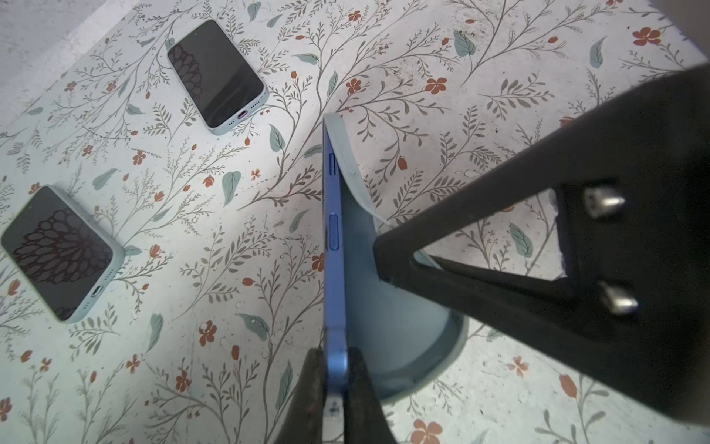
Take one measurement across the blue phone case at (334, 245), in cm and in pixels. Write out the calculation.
True size ≈ 9.5 cm
Edge pixels: (334, 153), (336, 393)
Apparent size = √((336 − 334)² + (393 − 153)²) = 240 px
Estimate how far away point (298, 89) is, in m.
0.257
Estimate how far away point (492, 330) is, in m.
0.160
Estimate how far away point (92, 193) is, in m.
0.272
